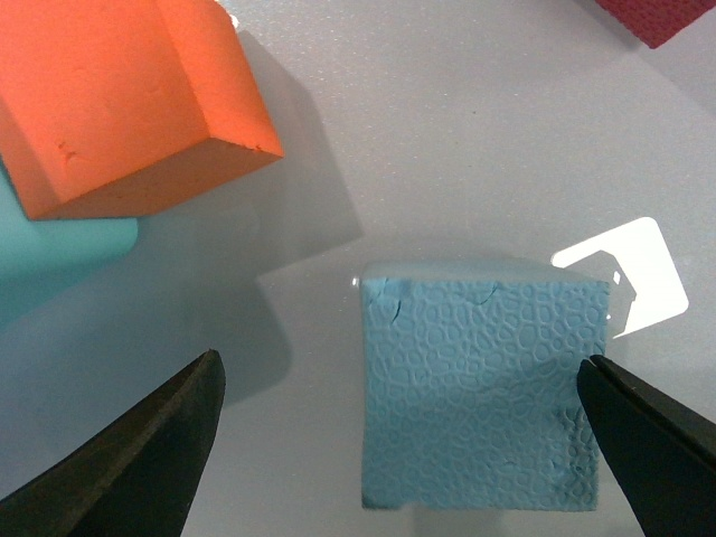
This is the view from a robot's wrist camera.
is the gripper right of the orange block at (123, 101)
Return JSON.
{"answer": true}
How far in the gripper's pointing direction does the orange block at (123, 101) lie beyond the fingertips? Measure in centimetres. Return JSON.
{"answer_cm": 4.2}
